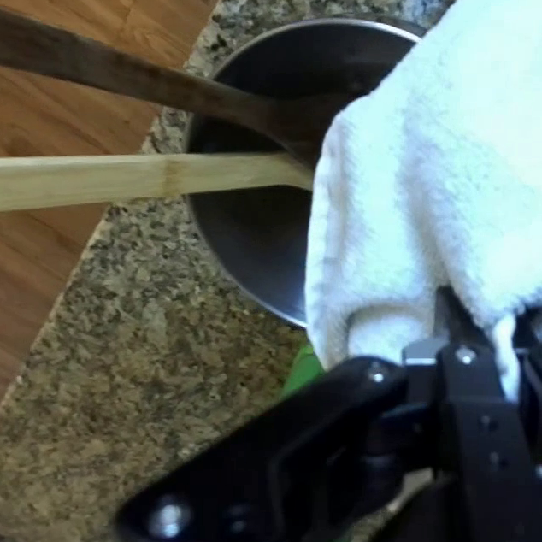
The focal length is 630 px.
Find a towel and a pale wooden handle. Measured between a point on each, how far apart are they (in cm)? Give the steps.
Towel: pixel (508, 166), depth ≈ 13.9 cm
Pale wooden handle: pixel (25, 183), depth ≈ 30.4 cm
Difference across the image ≈ 19.5 cm
Depth difference = 30.4 - 13.9 = 16.5 cm
Straight-line distance = √(difference across the image² + depth difference²) = √(19.5² + 16.5²) = 25.5 cm
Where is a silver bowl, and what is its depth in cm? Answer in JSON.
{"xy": [332, 55], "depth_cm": 33.2}
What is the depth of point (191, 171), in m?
0.353
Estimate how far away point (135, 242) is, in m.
0.556
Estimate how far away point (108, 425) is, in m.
0.703
